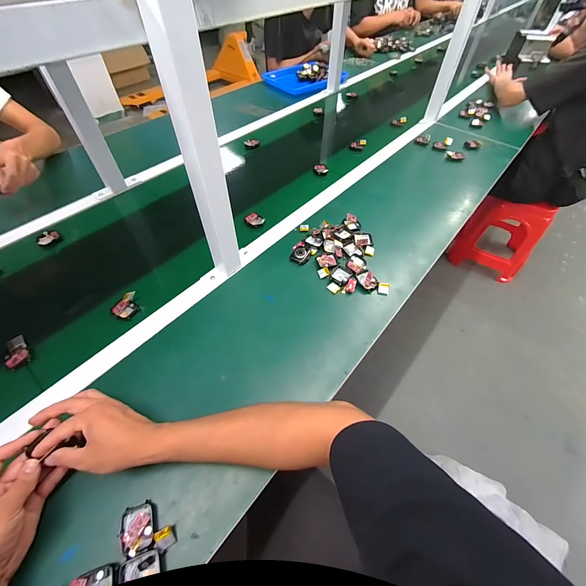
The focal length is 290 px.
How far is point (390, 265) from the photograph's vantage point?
1.954 ft

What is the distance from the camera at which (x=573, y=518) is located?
2.904 feet

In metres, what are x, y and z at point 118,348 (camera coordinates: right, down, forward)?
(-0.291, 0.092, 0.476)

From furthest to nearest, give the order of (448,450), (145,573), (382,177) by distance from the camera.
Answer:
(448,450), (382,177), (145,573)

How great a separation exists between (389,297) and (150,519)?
489mm

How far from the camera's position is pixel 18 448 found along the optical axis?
13.06 inches

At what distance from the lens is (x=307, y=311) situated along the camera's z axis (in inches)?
21.15

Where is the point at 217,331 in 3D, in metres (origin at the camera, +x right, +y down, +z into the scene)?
(-0.126, 0.065, 0.482)

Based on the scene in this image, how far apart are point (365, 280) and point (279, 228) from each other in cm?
24.0

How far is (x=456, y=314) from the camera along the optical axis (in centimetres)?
128.3

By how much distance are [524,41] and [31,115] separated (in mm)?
1840

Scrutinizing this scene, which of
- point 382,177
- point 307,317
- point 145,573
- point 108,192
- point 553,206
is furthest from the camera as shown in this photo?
point 553,206

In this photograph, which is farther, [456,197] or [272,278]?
[456,197]

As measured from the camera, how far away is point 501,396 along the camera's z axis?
1053mm

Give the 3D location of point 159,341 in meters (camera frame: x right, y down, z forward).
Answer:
(-0.223, 0.081, 0.477)

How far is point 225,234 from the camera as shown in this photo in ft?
1.644

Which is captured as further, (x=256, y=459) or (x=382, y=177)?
(x=382, y=177)

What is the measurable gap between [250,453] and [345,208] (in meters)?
0.588

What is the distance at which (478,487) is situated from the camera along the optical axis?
2.939 ft

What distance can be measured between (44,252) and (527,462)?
1543 millimetres

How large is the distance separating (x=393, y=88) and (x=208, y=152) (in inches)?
87.62

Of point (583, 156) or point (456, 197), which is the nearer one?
point (456, 197)

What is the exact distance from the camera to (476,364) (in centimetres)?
114.3
